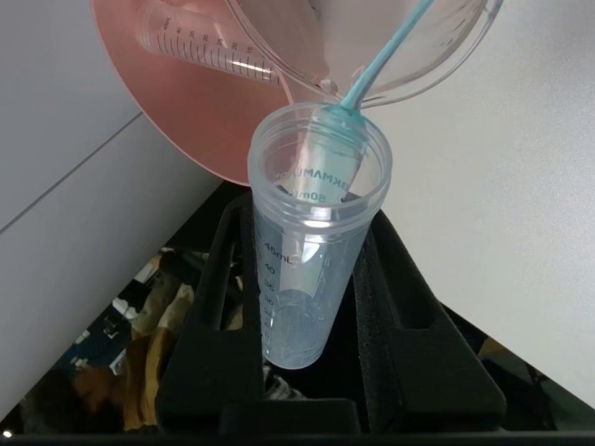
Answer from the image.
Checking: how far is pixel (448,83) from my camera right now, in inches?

Somewhere near 8.9 inches.

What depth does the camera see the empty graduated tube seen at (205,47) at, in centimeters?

I'd estimate 22.7 centimeters.

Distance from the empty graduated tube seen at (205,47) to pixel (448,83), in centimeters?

Best guess: 13.9 centimeters.

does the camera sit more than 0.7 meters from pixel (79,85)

no

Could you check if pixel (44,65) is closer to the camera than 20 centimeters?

no

